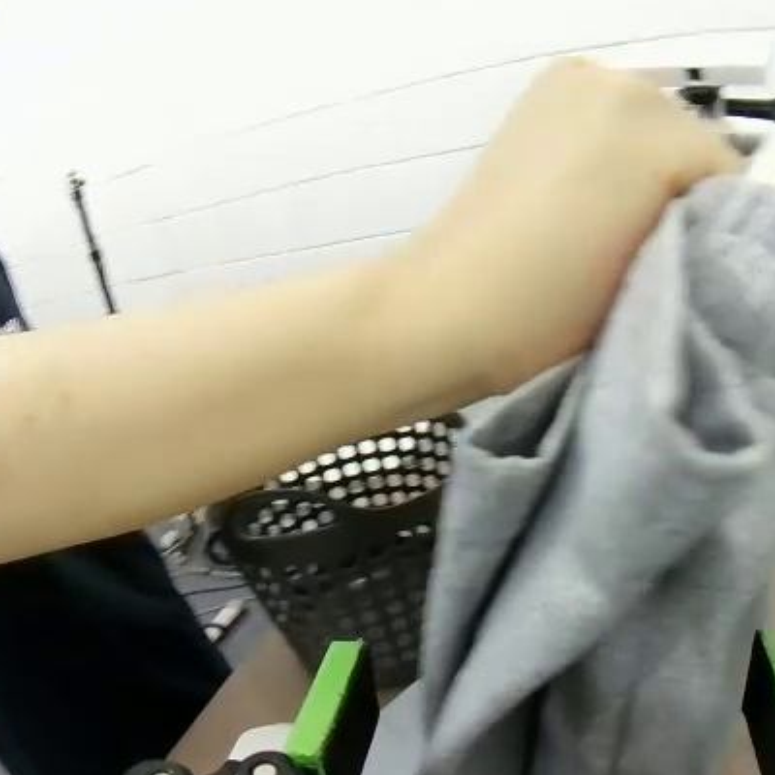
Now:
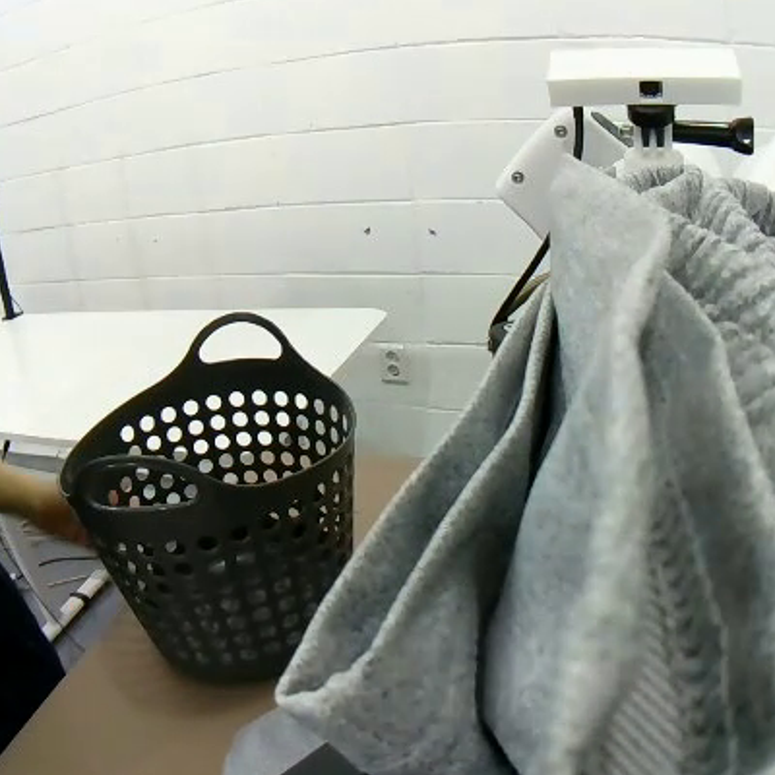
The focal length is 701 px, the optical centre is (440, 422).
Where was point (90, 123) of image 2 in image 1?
[187, 172]
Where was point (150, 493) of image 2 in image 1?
[288, 521]
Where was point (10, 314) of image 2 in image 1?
hidden
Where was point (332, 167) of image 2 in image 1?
[428, 192]
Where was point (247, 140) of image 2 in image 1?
[342, 175]
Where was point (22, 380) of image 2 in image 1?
hidden
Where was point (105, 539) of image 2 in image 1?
[251, 566]
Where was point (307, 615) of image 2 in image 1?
hidden
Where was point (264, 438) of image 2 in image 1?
[390, 462]
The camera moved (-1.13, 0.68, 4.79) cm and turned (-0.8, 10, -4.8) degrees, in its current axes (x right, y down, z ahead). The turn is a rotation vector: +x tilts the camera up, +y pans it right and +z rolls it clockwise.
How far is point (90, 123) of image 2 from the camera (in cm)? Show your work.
Match in image 1: (187, 172)
Lens distortion: too large to triangulate
Depth ≈ 171.5 cm
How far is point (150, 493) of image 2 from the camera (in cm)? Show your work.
Match in image 1: (288, 521)
Lens distortion: too large to triangulate
Depth ≈ 56.2 cm
